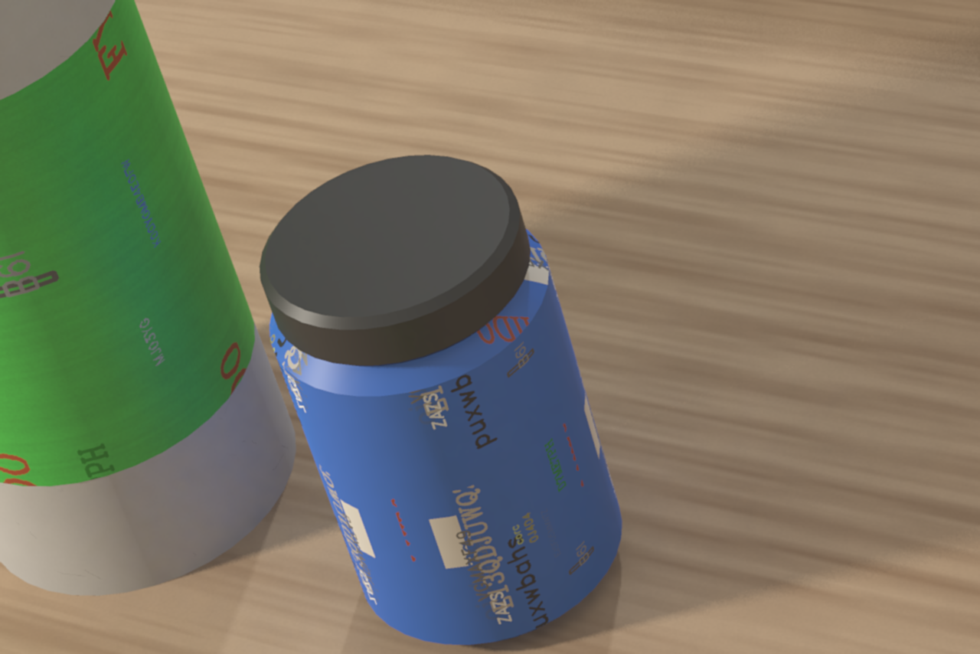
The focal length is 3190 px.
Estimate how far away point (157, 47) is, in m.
1.030
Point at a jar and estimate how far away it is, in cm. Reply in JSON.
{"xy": [441, 399], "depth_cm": 72.9}
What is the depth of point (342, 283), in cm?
73.0
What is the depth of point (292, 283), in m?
0.735
